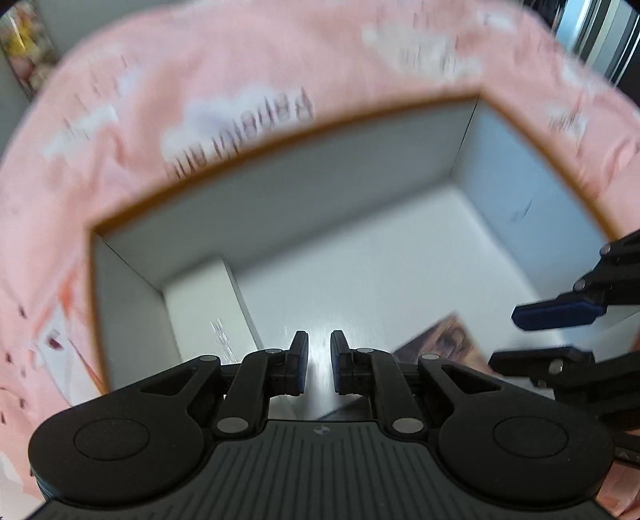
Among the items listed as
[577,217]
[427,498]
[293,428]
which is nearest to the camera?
[427,498]

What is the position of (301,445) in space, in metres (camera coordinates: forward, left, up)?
(0.055, 0.005, -0.037)

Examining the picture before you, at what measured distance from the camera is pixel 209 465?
47 millimetres

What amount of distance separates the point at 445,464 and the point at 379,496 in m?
0.016

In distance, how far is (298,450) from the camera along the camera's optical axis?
5.3 centimetres

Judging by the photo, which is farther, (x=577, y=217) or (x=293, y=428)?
(x=577, y=217)

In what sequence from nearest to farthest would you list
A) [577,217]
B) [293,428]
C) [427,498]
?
[427,498] → [293,428] → [577,217]

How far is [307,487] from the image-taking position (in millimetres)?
44

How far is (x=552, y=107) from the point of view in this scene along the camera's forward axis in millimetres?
223

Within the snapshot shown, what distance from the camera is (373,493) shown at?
0.138 ft

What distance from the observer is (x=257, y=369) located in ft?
0.283

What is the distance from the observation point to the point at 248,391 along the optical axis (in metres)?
0.073

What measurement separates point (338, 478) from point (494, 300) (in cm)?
17.8

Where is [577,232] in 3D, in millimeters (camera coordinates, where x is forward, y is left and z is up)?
(129, -152, 22)

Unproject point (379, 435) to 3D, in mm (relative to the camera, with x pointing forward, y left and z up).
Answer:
(58, -12, -37)

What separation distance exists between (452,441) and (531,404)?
1.09 inches

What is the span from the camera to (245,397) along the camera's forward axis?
0.071 metres

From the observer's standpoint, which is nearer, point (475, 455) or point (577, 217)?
point (475, 455)

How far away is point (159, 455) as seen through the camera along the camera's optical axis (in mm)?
46

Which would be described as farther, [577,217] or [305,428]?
[577,217]

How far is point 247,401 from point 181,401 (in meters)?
0.017

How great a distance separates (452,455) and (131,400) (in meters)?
0.078

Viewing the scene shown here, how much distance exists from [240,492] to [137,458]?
0.024 meters
